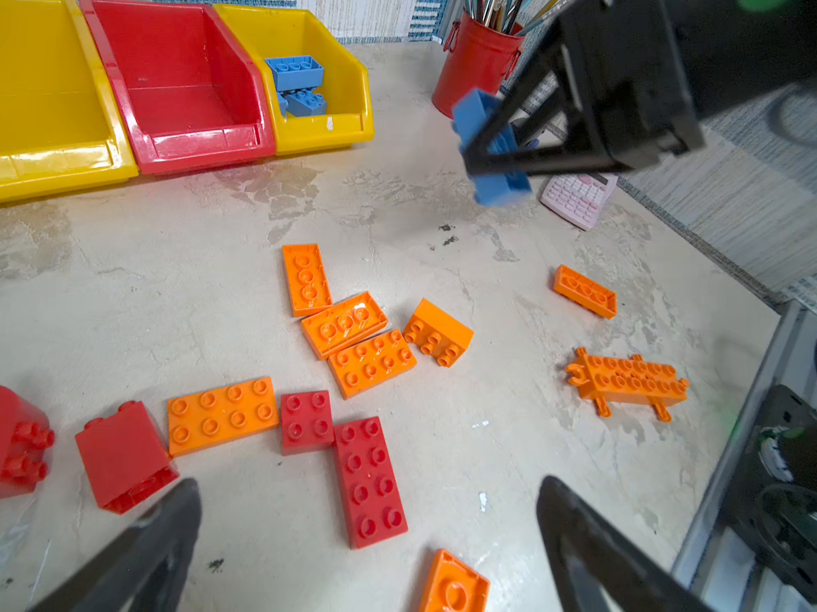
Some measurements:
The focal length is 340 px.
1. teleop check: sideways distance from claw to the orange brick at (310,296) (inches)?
1.7 to the left
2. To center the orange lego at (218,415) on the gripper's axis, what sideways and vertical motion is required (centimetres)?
9.2 to the left / 7.4 down
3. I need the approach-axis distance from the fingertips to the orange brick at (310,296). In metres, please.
0.195
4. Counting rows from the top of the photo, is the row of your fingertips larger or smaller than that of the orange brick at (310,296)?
larger
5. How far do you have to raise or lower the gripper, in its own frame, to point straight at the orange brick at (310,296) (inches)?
1.6 down
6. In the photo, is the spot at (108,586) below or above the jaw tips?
below
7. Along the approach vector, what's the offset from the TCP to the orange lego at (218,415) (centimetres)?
10.2
